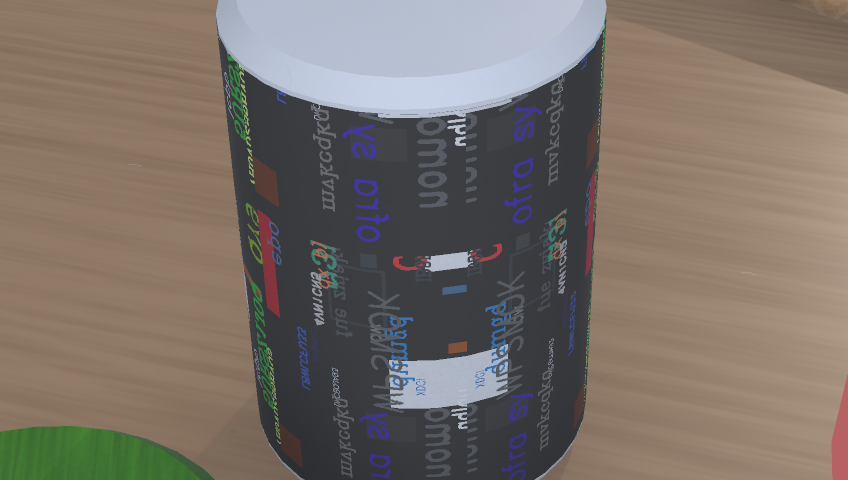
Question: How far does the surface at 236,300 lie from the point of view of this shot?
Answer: 41.9 cm.

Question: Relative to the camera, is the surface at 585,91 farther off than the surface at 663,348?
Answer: No.

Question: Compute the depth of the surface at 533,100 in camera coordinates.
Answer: 30.0 cm.

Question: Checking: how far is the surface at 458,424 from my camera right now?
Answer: 34.0 cm.

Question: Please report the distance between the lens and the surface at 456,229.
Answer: 31.0 cm.

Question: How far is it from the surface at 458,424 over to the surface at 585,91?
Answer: 7.4 cm.

